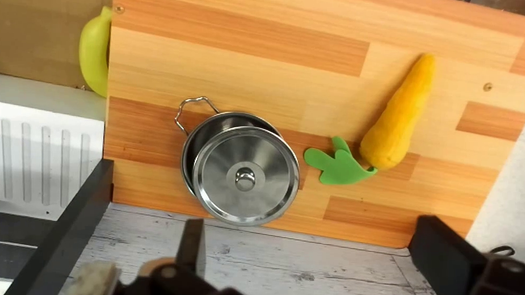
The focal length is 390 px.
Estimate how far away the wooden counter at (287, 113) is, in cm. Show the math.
Actual span ≈ 39.1 cm
Edges: (106, 100), (521, 130)
Span in the image = √((521 − 106)² + (130 − 100)²) = 416 px
Depth = focal length × actual span ÷ span in the image = 390 × 39.1 ÷ 416 = 36.7 cm
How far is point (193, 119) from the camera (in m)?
0.360
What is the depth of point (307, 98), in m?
0.355
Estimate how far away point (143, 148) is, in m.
0.371
